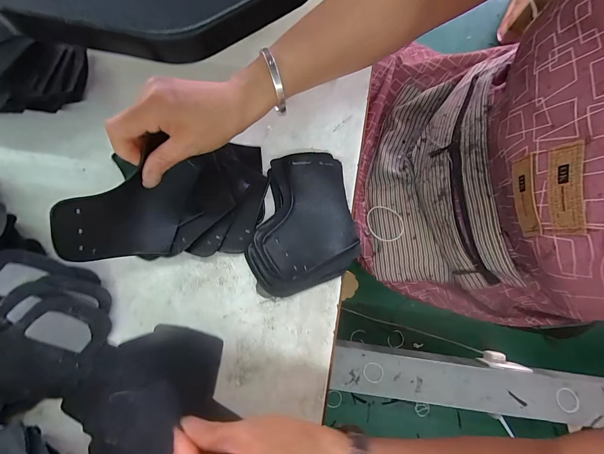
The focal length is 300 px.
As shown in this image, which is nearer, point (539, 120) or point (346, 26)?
point (539, 120)

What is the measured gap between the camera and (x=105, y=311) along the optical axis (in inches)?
11.53

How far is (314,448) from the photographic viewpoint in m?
0.227

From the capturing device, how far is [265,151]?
338 millimetres

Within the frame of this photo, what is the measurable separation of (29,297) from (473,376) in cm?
87.6

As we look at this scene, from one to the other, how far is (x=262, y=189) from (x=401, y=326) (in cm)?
88.0

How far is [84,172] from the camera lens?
0.325 metres

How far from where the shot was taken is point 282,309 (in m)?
0.307

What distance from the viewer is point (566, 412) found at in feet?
2.457

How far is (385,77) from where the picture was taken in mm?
445

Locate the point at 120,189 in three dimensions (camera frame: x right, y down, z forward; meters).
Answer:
(-0.151, -0.032, 0.253)

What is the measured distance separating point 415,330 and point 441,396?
0.275 m

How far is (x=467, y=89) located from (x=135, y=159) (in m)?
0.378

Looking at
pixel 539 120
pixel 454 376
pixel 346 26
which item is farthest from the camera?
pixel 454 376

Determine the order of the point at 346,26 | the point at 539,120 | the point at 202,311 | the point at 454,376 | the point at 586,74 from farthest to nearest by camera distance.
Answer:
the point at 454,376, the point at 202,311, the point at 346,26, the point at 539,120, the point at 586,74

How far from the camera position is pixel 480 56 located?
0.431 m

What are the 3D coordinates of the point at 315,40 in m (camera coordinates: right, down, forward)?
(0.011, -0.158, 0.258)

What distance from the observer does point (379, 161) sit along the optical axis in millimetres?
429

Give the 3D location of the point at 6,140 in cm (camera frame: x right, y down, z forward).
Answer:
(-32.3, -9.4, 33.2)

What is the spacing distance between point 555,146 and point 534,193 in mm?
33

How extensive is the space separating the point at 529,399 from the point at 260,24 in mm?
996

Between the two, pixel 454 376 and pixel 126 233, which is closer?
pixel 126 233

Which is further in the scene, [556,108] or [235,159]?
[235,159]
